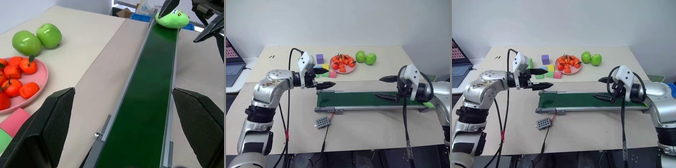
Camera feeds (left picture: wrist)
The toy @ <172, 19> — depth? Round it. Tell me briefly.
The scene depth at the toy @ <172, 19> is 47 centimeters.
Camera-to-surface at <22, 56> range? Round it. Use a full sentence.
The surface at <22, 56> lies at roughly 44 centimeters from the camera.
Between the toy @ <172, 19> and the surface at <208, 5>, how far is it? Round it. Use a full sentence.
distance from the surface at <208, 5> to the toy @ <172, 19> is roughly 29 centimeters
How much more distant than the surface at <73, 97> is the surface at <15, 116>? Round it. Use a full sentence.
The extra depth of the surface at <15, 116> over the surface at <73, 97> is 17 centimeters.
